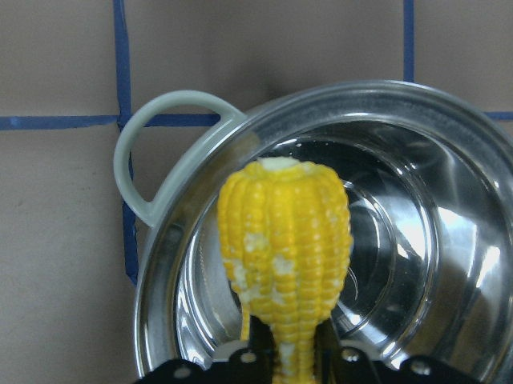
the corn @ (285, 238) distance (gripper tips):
5.1cm
